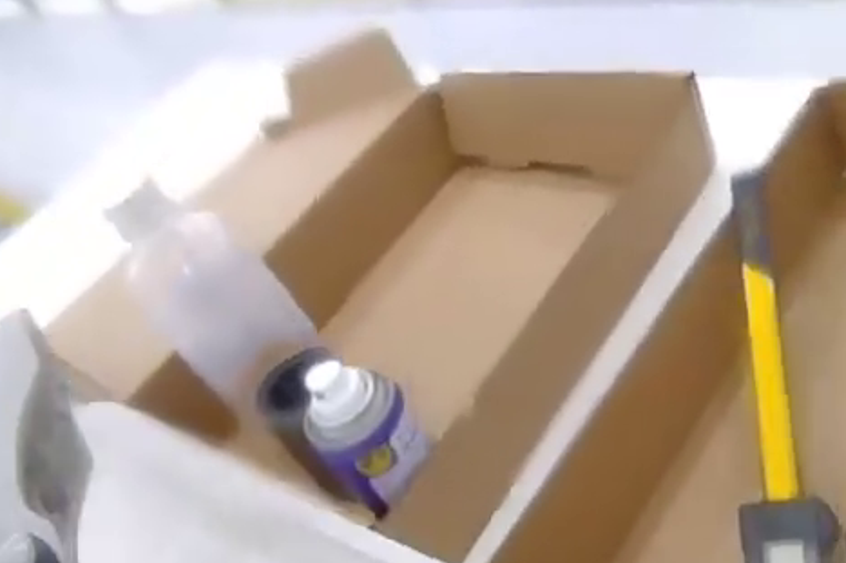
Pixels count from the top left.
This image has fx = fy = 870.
Edge to edge, the bottle seen at column 201, row 290 spans 0.060 m.
In camera coordinates, the bottle seen at column 201, row 290 has a depth of 0.439 m.
